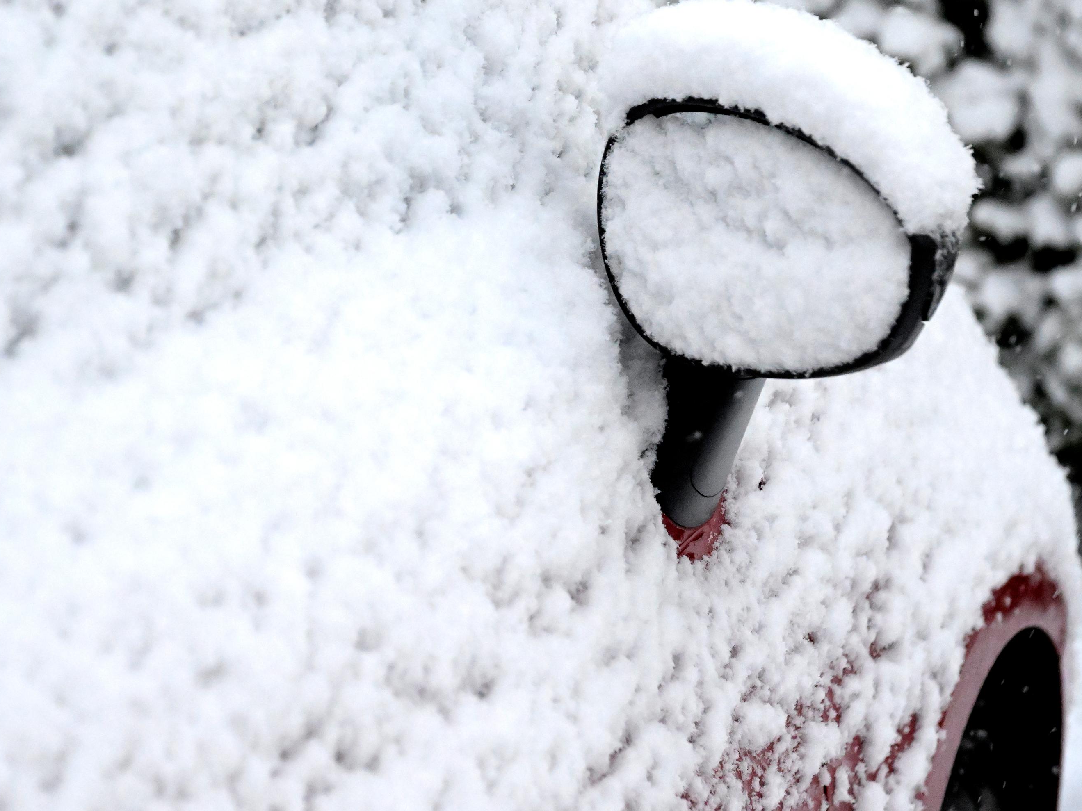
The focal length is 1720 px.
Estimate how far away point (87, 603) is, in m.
0.671
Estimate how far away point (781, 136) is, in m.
0.854
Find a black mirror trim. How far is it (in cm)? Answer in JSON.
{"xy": [920, 252], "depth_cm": 82.7}
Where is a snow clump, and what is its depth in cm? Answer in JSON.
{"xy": [805, 96], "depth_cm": 82.9}
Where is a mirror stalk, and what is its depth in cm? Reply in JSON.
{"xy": [699, 436], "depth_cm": 89.7}
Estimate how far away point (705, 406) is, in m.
0.897
